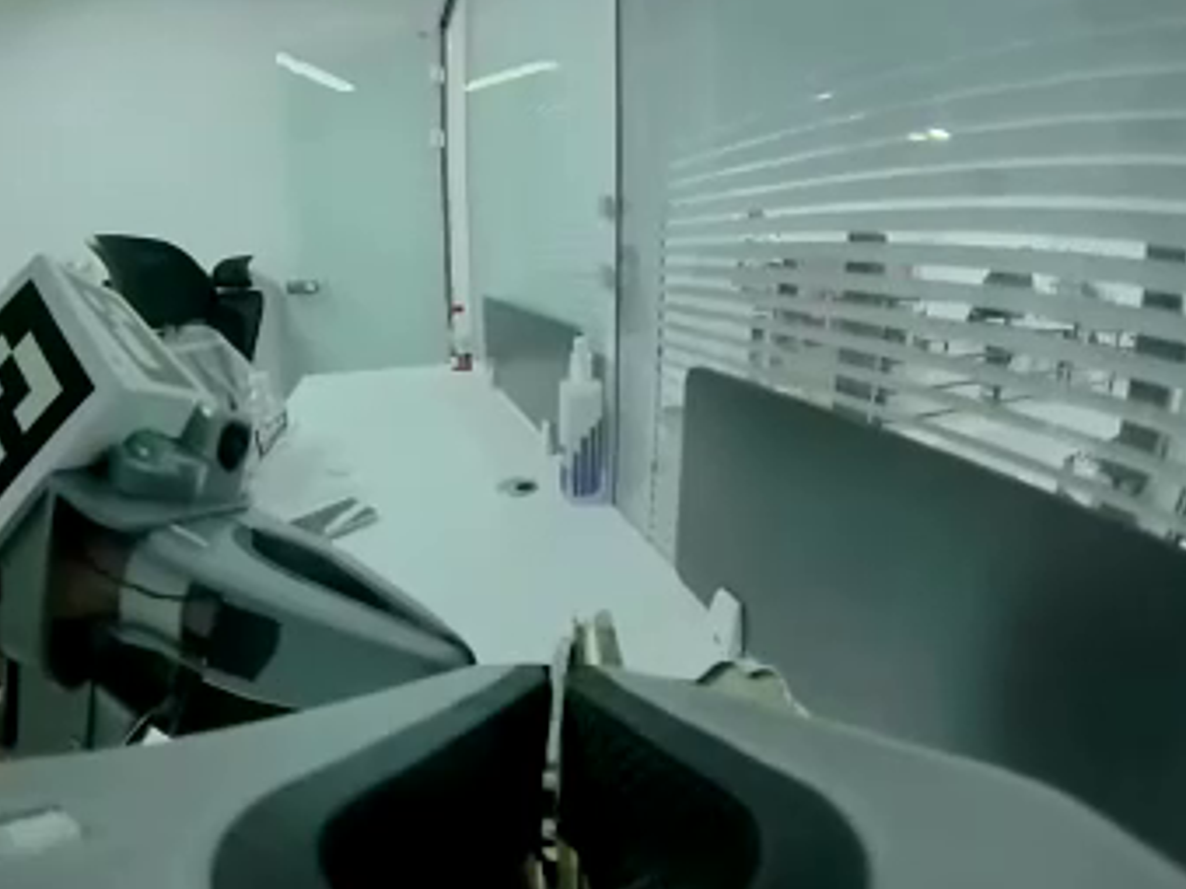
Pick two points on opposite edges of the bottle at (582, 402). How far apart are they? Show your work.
Physical size ≈ 22.2 cm
Edges: (582, 337), (582, 498)
Size in pixels = 498 − 337 = 161 px
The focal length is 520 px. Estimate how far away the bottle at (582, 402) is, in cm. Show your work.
Depth = focal length × physical size / size in pixels = 520 × 22.2 / 161 = 71.7 cm
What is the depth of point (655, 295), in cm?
58.7
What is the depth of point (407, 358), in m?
2.325
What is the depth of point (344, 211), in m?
2.140
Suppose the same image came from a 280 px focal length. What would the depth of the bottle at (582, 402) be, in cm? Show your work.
Depth = focal length × physical size / size in pixels = 280 × 22.2 / 161 = 38.6 cm
